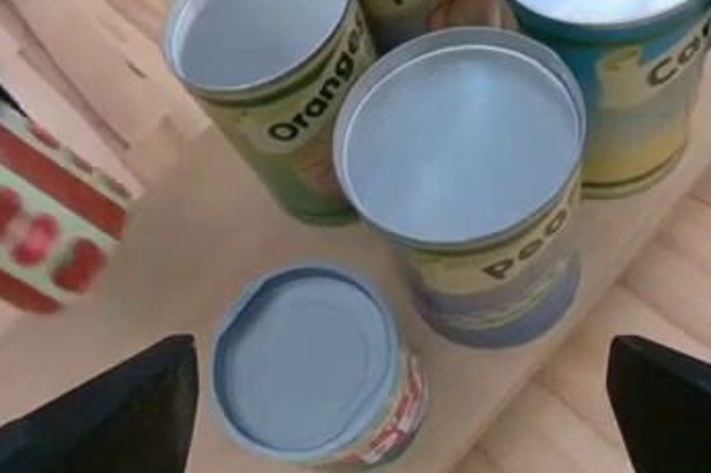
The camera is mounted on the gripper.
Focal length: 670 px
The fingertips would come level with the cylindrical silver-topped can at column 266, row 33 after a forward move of 0.133 meters.
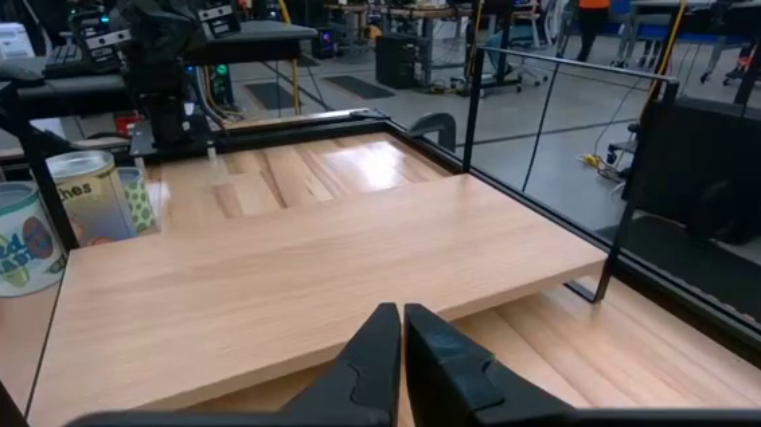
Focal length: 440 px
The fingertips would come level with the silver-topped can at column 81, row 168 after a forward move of 0.294 meters.
